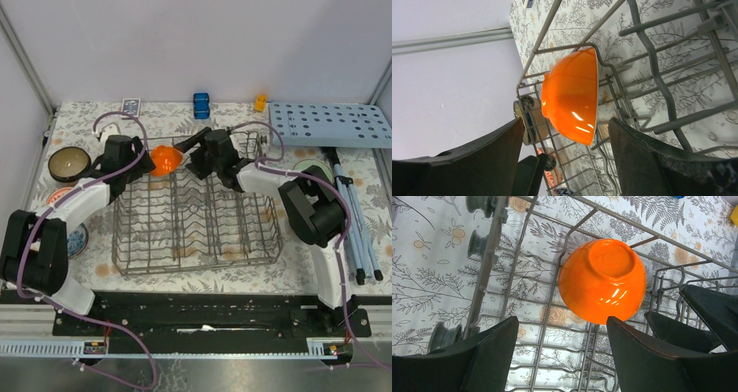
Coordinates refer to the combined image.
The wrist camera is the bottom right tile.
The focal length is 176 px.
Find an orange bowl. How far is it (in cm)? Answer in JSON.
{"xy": [602, 279], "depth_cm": 18.1}
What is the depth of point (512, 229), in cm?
23.1
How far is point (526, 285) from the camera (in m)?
0.237
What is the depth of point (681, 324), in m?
0.228
